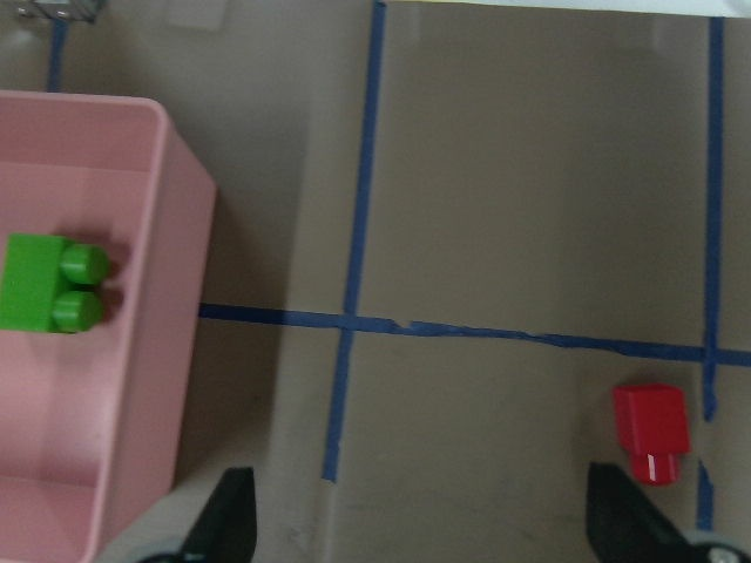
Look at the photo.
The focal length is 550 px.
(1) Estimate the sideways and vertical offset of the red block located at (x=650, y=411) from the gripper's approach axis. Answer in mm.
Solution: 149 to the right, then 37 down
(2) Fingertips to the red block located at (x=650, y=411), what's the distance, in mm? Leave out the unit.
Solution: 221
